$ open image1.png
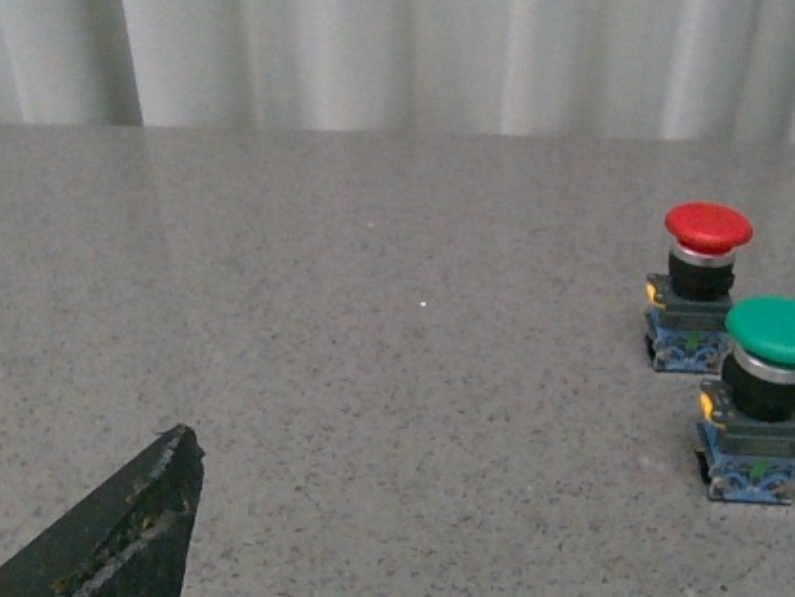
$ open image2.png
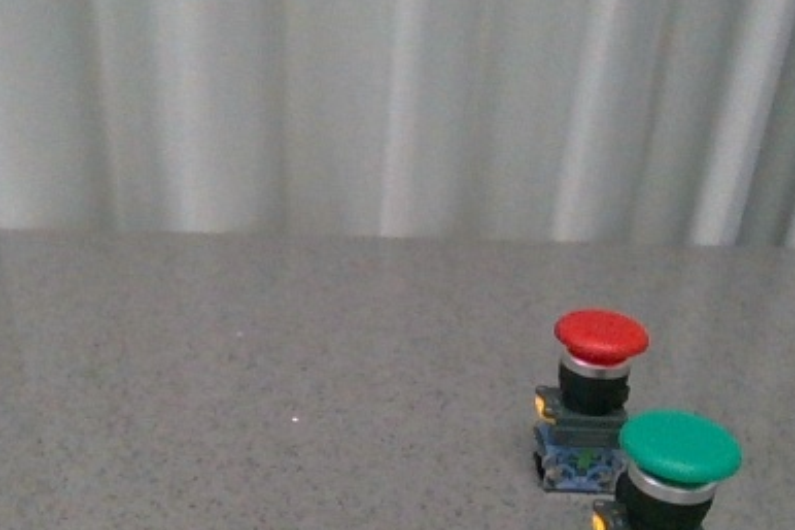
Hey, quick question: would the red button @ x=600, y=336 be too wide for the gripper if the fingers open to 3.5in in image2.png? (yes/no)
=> No
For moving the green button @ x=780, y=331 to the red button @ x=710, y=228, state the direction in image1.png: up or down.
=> Up
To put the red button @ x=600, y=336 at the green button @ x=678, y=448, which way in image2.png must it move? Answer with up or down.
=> Down
